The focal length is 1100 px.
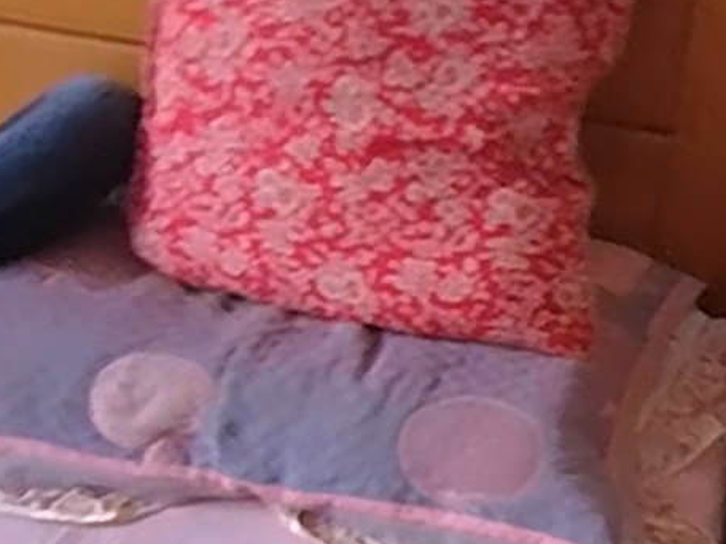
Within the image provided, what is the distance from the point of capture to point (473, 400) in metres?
0.895

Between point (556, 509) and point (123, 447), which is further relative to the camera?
point (123, 447)

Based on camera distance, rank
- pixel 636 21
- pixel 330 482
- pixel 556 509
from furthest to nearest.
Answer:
1. pixel 636 21
2. pixel 330 482
3. pixel 556 509

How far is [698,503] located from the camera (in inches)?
35.82

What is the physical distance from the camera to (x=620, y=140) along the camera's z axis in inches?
41.35

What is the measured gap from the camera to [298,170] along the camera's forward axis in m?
0.972

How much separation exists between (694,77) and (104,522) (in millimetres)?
663

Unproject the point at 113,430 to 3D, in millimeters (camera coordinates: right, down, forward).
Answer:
(-202, 134, 961)

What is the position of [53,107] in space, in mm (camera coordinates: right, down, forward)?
(-294, -160, 1146)

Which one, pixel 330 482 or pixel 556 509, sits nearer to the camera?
pixel 556 509

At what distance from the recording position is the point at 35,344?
1.014 meters

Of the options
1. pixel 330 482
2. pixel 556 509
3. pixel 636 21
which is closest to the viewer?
pixel 556 509

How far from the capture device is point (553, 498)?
2.689ft

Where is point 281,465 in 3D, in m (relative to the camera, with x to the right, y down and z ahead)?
(-0.063, 0.160, 0.919)

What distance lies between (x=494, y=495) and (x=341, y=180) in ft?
0.991

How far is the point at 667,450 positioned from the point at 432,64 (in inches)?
15.59

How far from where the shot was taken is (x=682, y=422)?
0.988 metres

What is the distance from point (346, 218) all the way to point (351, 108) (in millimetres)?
93

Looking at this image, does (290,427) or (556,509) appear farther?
(290,427)

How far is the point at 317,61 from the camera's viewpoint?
94.9cm

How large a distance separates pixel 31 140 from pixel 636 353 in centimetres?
60.9

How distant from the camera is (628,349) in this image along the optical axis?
101.3 cm

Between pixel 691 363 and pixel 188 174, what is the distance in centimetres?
50.0
